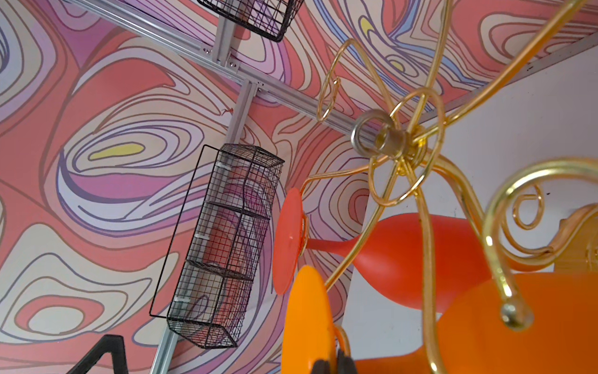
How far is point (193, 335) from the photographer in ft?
2.280

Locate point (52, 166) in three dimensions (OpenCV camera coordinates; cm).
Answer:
(-47.8, -3.6, 67.6)

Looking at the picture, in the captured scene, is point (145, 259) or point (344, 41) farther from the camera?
point (145, 259)

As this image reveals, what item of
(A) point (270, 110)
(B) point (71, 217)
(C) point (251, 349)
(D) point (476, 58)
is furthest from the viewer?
(A) point (270, 110)

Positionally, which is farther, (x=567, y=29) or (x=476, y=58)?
(x=476, y=58)

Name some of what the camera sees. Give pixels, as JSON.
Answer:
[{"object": "gold wire tree", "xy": [388, 141]}]

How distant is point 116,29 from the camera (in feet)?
2.419

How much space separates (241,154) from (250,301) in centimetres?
32.6

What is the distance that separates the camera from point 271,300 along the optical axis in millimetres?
776

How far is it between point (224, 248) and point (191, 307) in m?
0.132

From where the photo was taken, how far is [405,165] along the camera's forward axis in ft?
0.504

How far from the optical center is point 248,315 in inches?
29.73

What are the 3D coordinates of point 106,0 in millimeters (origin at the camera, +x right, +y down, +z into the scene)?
(-397, -363, 717)

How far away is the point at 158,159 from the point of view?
0.734 m

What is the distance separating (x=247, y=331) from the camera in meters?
0.750

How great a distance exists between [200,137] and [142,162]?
0.131 meters

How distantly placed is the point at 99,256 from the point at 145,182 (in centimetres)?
16.3

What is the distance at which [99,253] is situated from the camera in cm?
68.1
